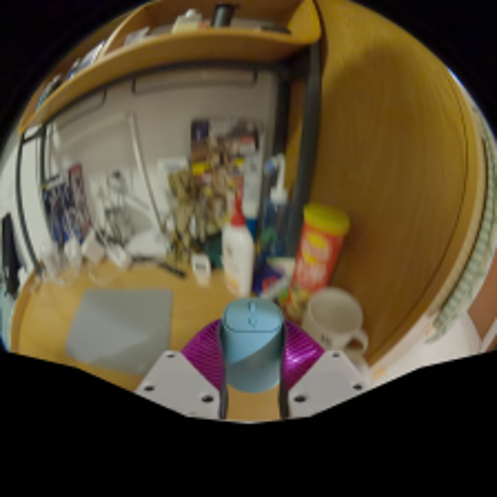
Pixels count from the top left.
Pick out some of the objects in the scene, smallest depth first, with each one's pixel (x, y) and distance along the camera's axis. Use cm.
red chip canister: [325, 229]; 24.4 cm
gray mouse pad: [127, 331]; 29.5 cm
white mug: [333, 318]; 30.2 cm
white bottle: [238, 247]; 34.2 cm
small white device: [94, 251]; 43.5 cm
small white device: [116, 254]; 44.3 cm
small white device: [200, 262]; 44.6 cm
clear pump bottle: [274, 236]; 47.5 cm
white bottle: [251, 189]; 52.8 cm

